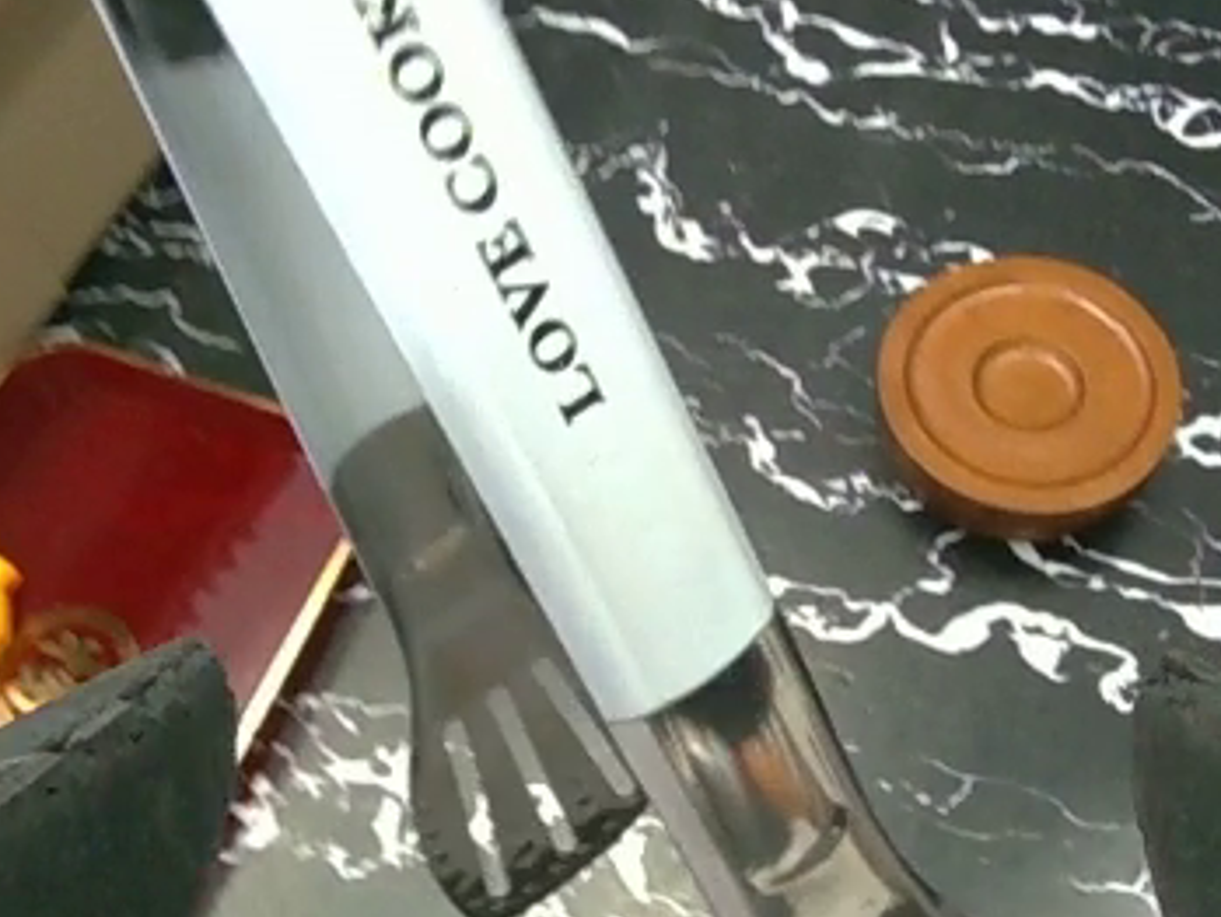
Q1. With the dark red tray at [134, 484] as reference, answer right or left: where is the brown saucer at [1030, 369] in the image?
A1. right

Q2. Is the brown saucer at [1030, 369] slimmer than 4 cm? (yes/no)
A2. No.

